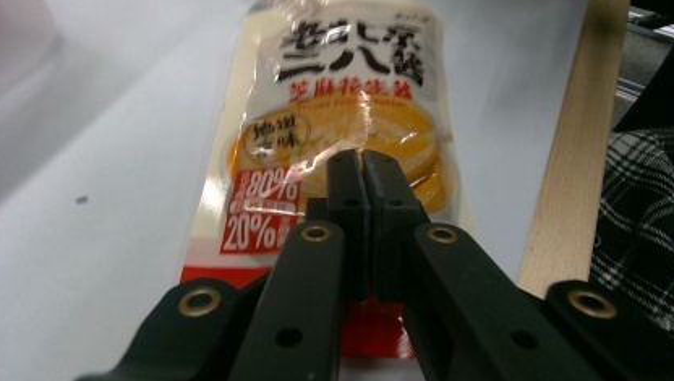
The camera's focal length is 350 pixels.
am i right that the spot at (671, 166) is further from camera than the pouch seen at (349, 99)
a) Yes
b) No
a)
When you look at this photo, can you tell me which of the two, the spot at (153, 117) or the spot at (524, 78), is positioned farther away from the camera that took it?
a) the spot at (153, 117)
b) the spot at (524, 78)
b)
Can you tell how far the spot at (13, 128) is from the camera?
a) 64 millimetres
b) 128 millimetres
b)
